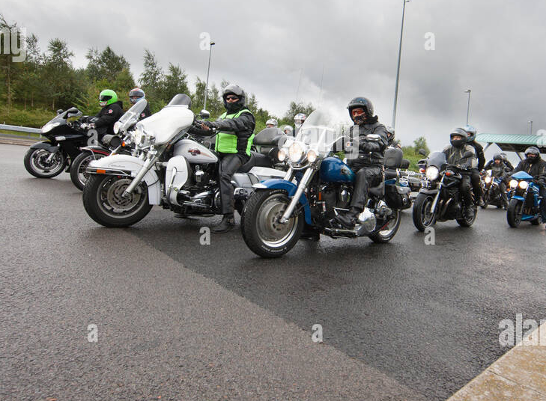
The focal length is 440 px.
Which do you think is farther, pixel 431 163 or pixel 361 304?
pixel 431 163

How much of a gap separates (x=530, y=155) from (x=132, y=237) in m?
9.75

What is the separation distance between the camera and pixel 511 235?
838 centimetres

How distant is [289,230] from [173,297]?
197cm

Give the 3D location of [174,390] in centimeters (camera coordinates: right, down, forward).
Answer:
(-46, 92, 225)

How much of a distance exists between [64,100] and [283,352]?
45677mm

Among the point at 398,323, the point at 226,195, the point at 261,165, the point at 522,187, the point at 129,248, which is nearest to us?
the point at 398,323

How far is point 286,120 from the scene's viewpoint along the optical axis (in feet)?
145

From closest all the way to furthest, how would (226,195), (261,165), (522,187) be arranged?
(226,195) < (261,165) < (522,187)

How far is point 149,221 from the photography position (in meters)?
6.79

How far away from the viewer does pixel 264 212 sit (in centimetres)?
503

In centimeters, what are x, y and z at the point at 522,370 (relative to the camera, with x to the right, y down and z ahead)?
(146, 99, 249)

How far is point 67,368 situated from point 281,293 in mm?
1845

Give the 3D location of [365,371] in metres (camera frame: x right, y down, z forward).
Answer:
(0.55, 0.99, 2.57)

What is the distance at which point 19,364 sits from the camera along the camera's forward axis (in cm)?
245

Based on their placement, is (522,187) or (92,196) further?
(522,187)

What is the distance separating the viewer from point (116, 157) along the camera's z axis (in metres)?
5.83

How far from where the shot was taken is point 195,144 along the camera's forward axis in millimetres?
6259

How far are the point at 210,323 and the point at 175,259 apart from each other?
5.59 feet

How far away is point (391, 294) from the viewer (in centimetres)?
407

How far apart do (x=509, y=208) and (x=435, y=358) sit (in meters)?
8.34

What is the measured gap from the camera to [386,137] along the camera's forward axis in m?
5.61

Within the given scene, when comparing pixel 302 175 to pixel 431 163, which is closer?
pixel 302 175
